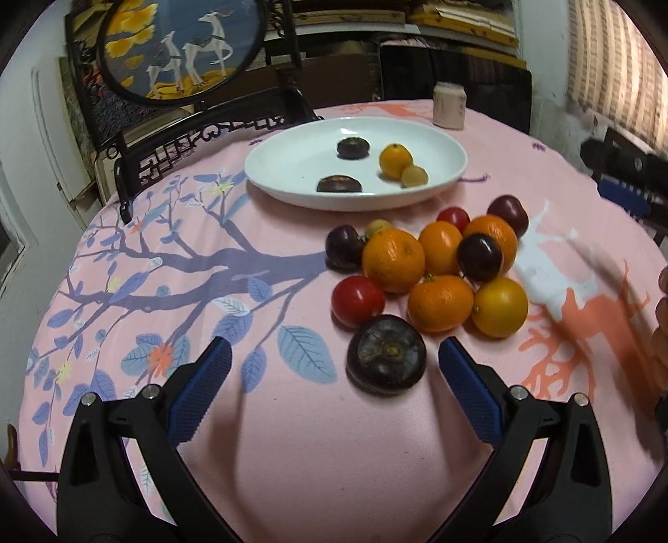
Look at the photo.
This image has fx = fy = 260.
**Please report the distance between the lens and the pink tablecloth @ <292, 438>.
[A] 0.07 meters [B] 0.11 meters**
B

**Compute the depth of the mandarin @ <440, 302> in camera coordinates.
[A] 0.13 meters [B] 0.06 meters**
A

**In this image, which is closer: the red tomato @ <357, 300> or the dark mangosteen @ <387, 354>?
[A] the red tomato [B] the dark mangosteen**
B

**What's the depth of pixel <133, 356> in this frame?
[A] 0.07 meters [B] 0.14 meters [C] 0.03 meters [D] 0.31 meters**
B

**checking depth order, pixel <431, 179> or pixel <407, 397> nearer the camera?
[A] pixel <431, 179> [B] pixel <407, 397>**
B

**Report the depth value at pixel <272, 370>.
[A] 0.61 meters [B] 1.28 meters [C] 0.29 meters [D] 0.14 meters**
D

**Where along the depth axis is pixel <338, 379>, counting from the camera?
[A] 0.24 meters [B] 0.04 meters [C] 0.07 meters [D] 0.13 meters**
D

